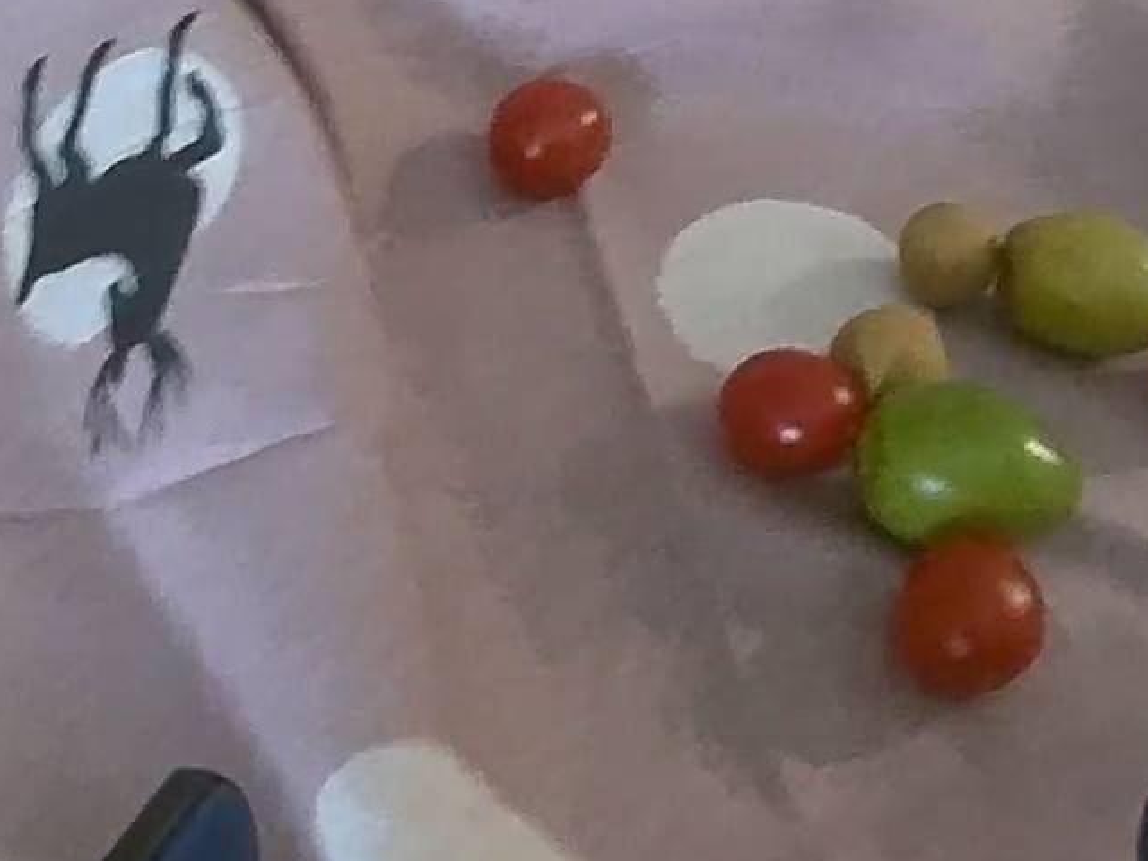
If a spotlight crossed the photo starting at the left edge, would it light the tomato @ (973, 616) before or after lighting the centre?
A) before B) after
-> B
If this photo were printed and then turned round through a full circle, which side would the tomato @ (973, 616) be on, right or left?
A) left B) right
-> B
